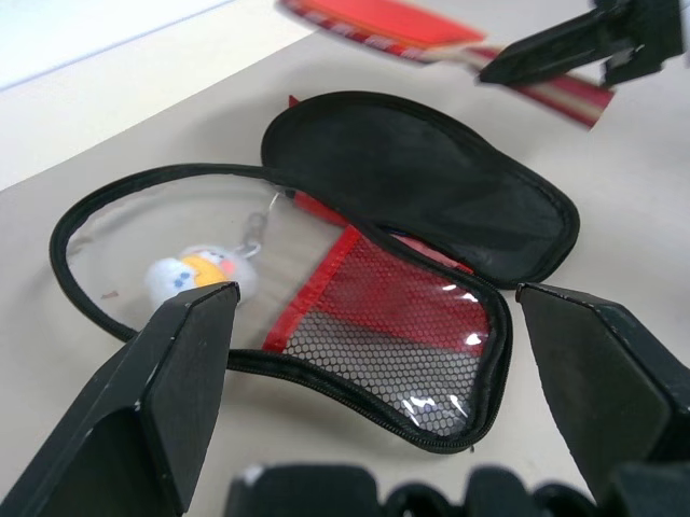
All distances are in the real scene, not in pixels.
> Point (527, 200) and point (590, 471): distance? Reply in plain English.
roughly 0.264 meters
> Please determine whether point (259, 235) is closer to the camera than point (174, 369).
no
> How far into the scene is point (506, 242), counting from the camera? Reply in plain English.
Depth: 0.282 meters.
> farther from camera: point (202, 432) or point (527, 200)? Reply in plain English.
It's point (527, 200).
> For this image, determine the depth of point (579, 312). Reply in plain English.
Roughly 0.078 meters from the viewpoint.
